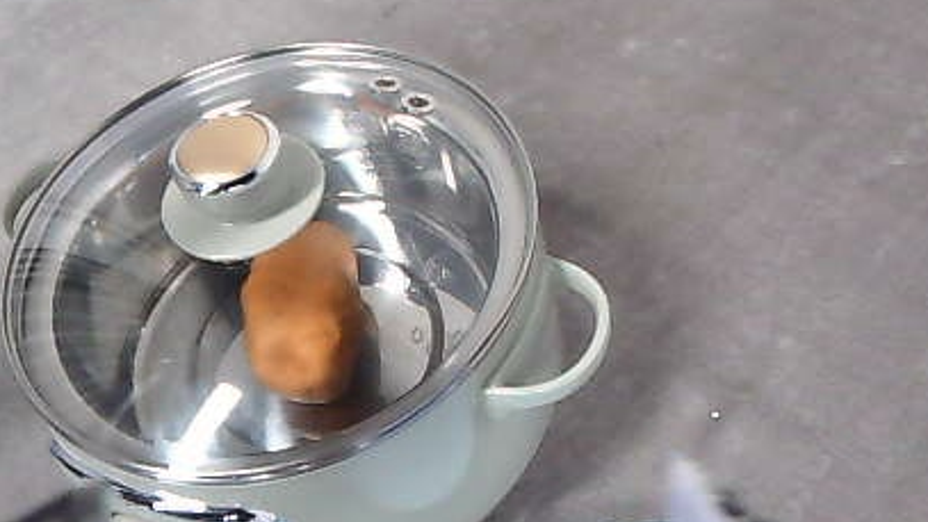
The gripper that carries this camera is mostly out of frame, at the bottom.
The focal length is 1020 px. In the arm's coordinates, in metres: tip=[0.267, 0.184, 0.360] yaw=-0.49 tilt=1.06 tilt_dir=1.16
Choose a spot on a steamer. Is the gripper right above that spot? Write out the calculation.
Steamer: at (336, 461)
Going straight down, the gripper lands: below the image
Gap right in the image ~ -0.050 m
Gap up in the image ~ 0.136 m
Image right, in the arm's axes = (cos(yaw), sin(yaw)) = (cos(-0.49), sin(-0.49)) = (0.882, -0.471)
Image up, in the arm's axes = (-sin(yaw), cos(yaw)) = (0.471, 0.882)
Move = gap right * image right + gap up * image up = -0.050 * (0.882, -0.471) + 0.136 * (0.471, 0.882) = (0.020, 0.144) m
New position = tip + move = (0.267, 0.184) + (0.020, 0.144) = (0.287, 0.328) m
Distance to move = sqrt(0.020**2 + 0.144**2) = 0.145 m
Lined up (within 0.02 m)? 0.145 >= 0.02, so no
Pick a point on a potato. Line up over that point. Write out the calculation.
Potato: at (306, 315)
Going straight down, the gripper lands: below the image
Gap right in the image ~ -0.071 m
Gap up in the image ~ 0.226 m
Image right, in the arm's axes = (cos(yaw), sin(yaw)) = (cos(-0.49), sin(-0.49)) = (0.882, -0.471)
Image up, in the arm's axes = (-sin(yaw), cos(yaw)) = (0.471, 0.882)
Move = gap right * image right + gap up * image up = -0.071 * (0.882, -0.471) + 0.226 * (0.471, 0.882) = (0.044, 0.233) m
New position = tip + move = (0.267, 0.184) + (0.044, 0.233) = (0.311, 0.417) m
Distance to move = sqrt(0.044**2 + 0.233**2) = 0.237 m
Lined up already (within 0.02 m)? 0.237 >= 0.02, so no
